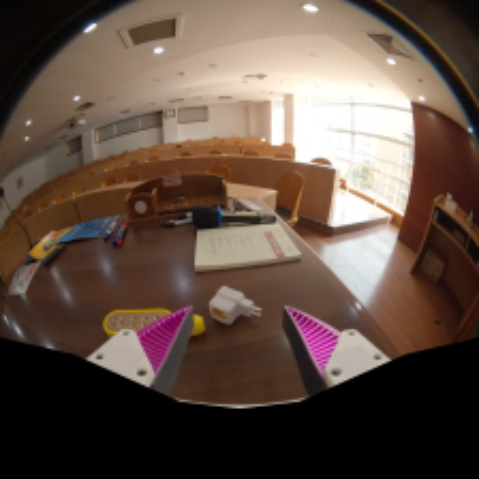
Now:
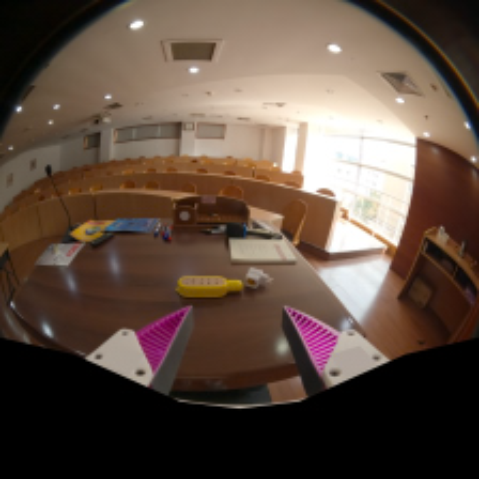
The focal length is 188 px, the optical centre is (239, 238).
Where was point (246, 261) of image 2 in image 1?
[219, 268]
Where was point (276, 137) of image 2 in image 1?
[262, 113]
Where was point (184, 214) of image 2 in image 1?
[140, 205]
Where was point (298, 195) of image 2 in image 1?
[292, 167]
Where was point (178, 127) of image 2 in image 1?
[159, 116]
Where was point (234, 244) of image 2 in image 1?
[202, 241]
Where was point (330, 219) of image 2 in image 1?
[330, 189]
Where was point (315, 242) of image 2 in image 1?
[315, 217]
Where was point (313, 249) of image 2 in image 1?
[314, 224]
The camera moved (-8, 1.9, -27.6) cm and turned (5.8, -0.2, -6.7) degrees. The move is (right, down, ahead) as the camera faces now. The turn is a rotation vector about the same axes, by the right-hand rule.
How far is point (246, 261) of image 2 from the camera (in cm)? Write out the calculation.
Match in image 1: (219, 268)
Lens distortion: small
With the camera's turn undone = (219, 268) rotated by (-5.8, 0.2, 6.7) degrees = (215, 285)
Parallax in x = 215 - 246 = -31 px
Pixels from centre = 215 - 239 = -24 px
Depth = (focal length * move right - pixels from centre * move ahead) / parallax = (188 * (-8) - (-24) * (-27.6)) / (-31) = (-1504 - 662.4) / (-31) = -2166.4 / (-31) = 69.9 cm
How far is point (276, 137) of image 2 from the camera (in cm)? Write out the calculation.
Match in image 1: (262, 113)
Lens distortion: too large to triangulate
Depth by eye: about 650.3 cm
